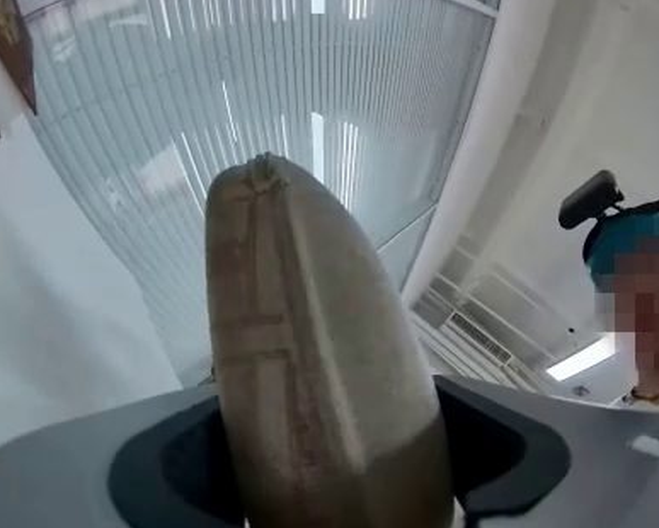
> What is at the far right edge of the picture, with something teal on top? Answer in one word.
Person
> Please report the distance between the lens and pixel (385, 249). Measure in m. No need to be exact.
1.4
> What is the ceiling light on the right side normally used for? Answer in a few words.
Lighting up the room
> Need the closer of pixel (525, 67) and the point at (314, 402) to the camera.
point at (314, 402)
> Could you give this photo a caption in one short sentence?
A long, rounded greyish-brown object is held up close to the camera in a bright room.
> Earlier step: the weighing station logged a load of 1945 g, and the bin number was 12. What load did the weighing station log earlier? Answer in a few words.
1945 g
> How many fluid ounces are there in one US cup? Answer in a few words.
8 fluid ounces
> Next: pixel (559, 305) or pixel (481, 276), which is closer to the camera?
pixel (559, 305)
